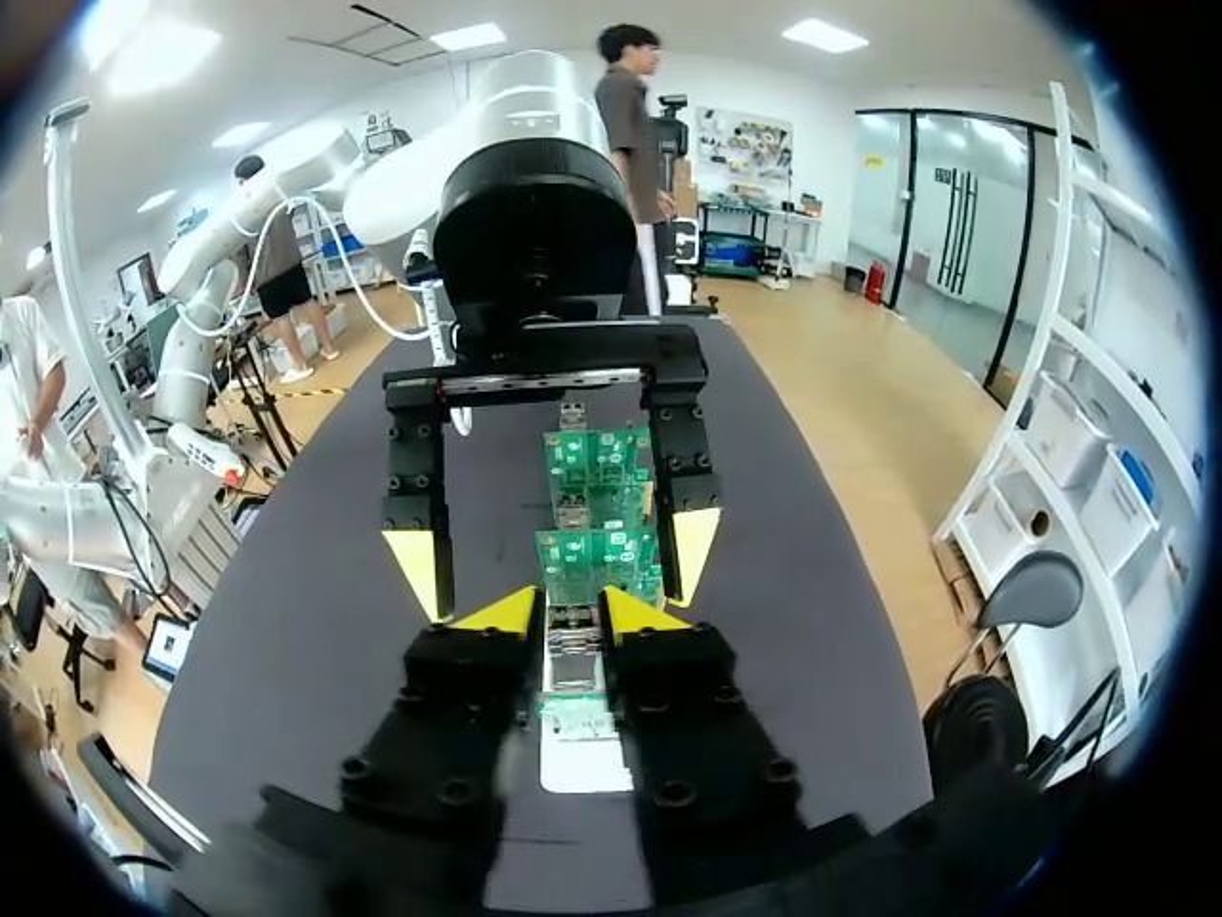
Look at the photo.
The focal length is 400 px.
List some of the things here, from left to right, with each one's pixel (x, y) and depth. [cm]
1. bulletin board: [736, 148], 284.7 cm
2. red fire extinguisher: [875, 283], 305.4 cm

